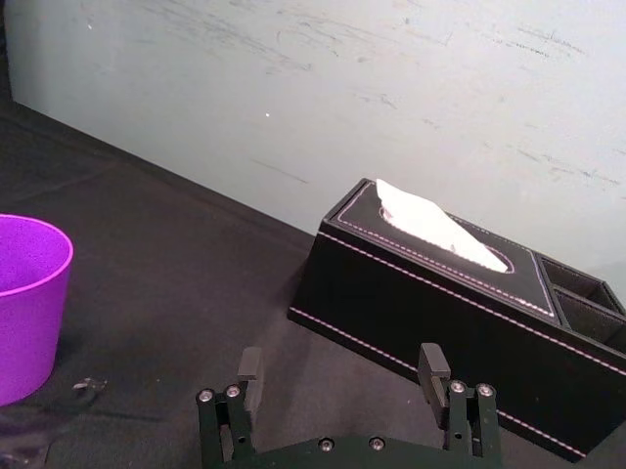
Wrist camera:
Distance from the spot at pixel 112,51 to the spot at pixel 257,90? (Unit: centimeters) Approx. 31.7 cm
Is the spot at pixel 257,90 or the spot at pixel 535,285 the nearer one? The spot at pixel 535,285
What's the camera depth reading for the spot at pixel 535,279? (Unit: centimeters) Approx. 29.2 cm
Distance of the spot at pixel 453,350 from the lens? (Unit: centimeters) Approx. 27.2 cm
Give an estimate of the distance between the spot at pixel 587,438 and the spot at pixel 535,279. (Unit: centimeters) Approx. 11.1 cm
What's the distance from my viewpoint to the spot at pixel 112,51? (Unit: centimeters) Approx. 73.6 cm
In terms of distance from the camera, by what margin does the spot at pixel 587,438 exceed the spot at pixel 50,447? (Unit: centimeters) Approx. 7.7 cm
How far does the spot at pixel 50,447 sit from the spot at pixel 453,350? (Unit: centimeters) Approx. 24.3 cm
